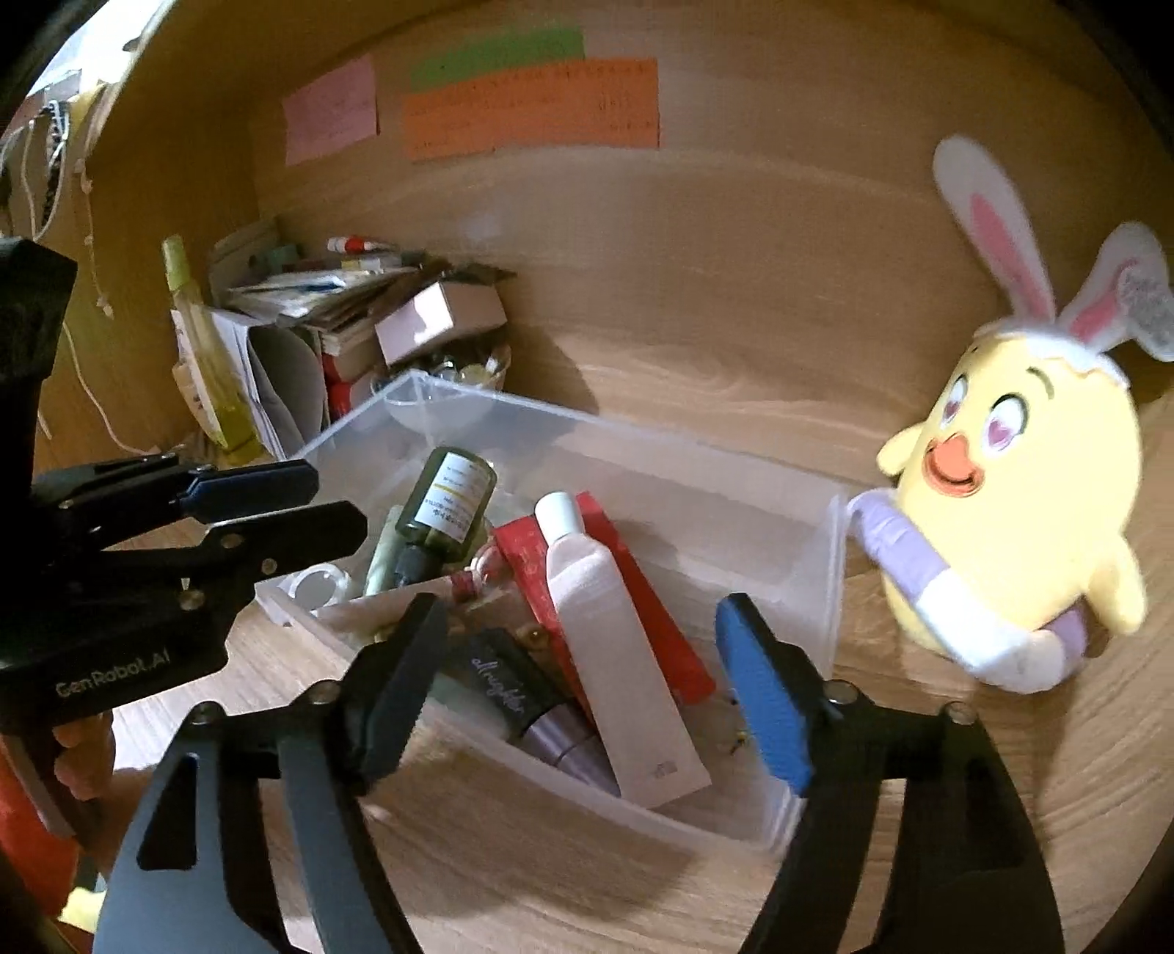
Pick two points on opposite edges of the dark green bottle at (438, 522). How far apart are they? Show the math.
Actual size ≈ 4.0 cm
Edges: (403, 507), (473, 538)
Size in the image = sqrt((473 - 403)^2 + (538 - 507)^2) = 77 px
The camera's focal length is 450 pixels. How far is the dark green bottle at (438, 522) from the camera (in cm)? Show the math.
Distance from the camera = focal length * actual size / size in the image = 450 * 4.0 / 77 = 23.4 cm
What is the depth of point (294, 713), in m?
0.062
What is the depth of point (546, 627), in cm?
19.0
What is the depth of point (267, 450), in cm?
33.9
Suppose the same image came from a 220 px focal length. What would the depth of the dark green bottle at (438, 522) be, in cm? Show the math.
Distance from the camera = focal length * actual size / size in the image = 220 * 4.0 / 77 = 11.4 cm
